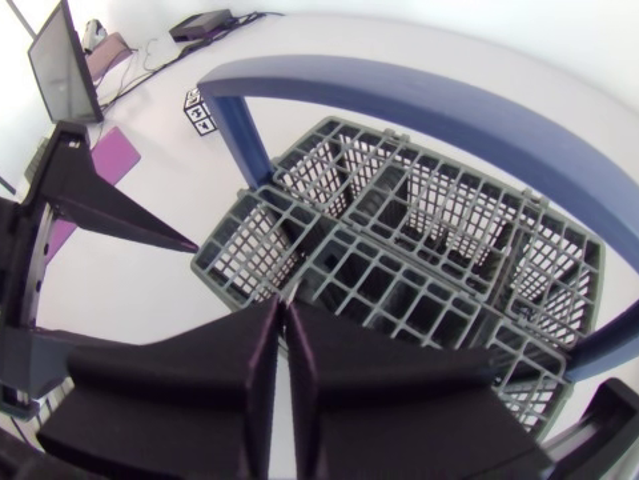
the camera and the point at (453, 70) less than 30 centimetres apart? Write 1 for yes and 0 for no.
0
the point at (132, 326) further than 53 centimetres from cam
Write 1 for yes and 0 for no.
0
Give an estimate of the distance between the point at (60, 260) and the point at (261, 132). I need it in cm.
Approximately 42.7 centimetres.
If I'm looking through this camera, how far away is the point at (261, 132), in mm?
It's roughly 411 millimetres from the lens.
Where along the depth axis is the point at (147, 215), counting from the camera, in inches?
5.1 inches from the camera.
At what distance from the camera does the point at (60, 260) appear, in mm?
The camera is 395 millimetres from the point at (60, 260).
